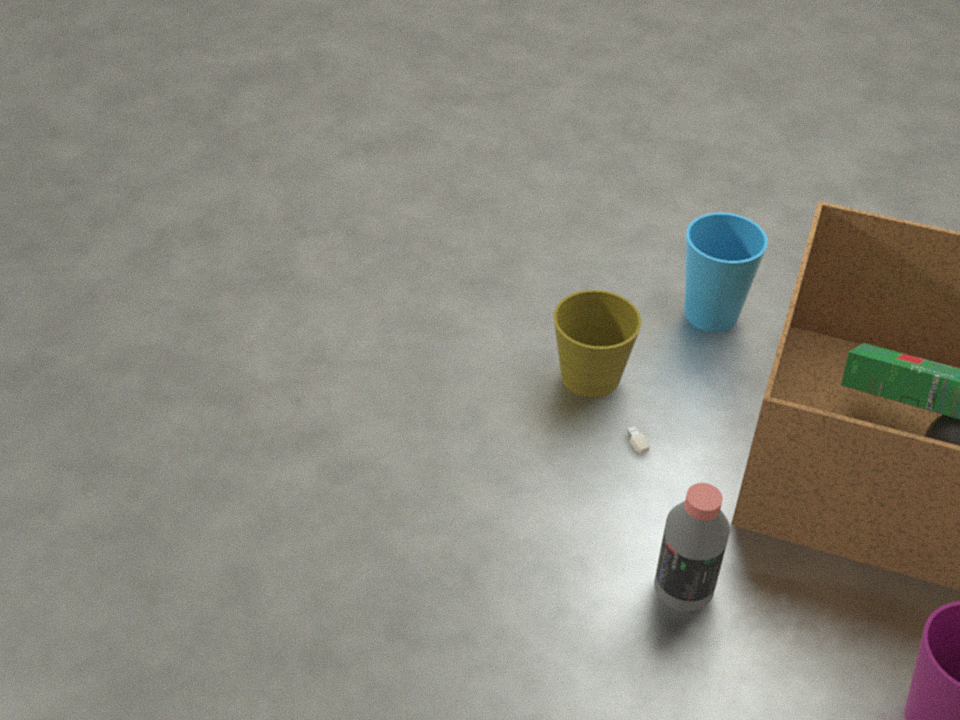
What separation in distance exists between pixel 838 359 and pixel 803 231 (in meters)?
0.226

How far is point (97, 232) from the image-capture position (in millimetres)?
1457

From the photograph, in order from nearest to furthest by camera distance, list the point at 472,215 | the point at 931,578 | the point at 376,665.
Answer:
the point at 376,665 < the point at 931,578 < the point at 472,215

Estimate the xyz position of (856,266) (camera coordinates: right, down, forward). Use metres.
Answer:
(0.391, -0.097, 1.275)

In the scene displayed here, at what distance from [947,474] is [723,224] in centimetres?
41.3

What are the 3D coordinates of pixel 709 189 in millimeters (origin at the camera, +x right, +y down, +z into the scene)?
(288, -214, 1544)

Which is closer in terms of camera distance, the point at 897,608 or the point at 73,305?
the point at 897,608

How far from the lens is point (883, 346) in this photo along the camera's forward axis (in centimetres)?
133.1

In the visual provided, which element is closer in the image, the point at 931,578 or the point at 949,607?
the point at 949,607

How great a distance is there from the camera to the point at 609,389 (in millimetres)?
1273

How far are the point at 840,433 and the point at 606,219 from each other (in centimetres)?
53.6

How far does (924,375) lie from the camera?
1.173 m

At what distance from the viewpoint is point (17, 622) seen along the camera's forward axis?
1066mm

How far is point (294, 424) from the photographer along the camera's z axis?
1.241m

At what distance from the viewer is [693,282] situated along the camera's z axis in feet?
4.319

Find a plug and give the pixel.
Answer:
(638, 440)

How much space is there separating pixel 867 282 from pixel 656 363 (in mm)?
234

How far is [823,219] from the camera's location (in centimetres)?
125.2
